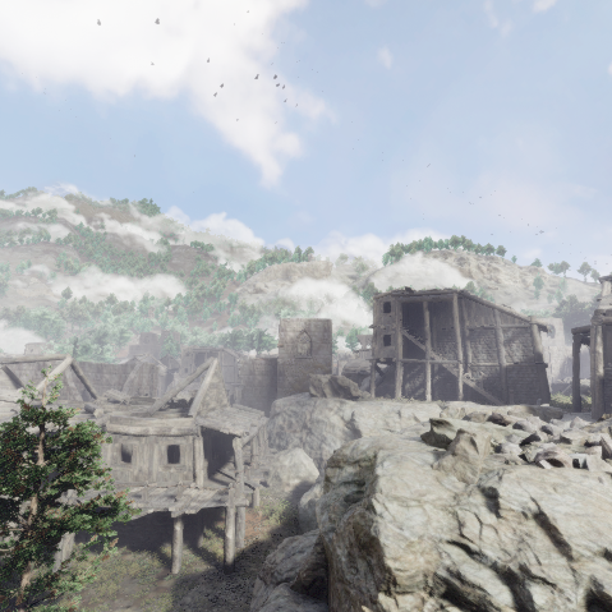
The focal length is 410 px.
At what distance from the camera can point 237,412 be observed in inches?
1059

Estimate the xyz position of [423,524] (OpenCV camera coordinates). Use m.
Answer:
(2.00, 3.73, 7.23)

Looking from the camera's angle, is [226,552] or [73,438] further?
[226,552]

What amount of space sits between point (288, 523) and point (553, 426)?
1570 centimetres

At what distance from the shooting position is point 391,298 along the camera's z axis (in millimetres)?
34931

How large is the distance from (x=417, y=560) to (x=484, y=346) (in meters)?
28.3

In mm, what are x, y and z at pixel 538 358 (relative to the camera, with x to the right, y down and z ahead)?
(16761, 3775, 30074)

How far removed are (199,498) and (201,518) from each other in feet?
5.48

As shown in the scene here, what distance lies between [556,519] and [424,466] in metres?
2.31

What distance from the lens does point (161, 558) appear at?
18290 millimetres

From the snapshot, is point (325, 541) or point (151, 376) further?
point (151, 376)

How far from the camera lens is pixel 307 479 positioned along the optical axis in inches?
1064

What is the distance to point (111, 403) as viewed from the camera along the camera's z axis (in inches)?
1110

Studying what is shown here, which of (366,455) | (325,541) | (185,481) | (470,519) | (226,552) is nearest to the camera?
(470,519)

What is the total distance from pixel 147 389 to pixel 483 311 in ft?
114

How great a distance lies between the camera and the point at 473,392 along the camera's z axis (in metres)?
32.2

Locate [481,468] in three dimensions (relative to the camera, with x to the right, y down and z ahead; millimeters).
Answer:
(3365, 3124, 8116)

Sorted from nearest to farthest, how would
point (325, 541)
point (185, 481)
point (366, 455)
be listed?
point (325, 541) → point (366, 455) → point (185, 481)

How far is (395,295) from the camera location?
113 ft

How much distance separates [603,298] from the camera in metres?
23.9

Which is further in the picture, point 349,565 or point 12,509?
point 12,509

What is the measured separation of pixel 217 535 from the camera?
67.6 feet

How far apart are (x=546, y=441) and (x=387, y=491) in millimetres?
4479
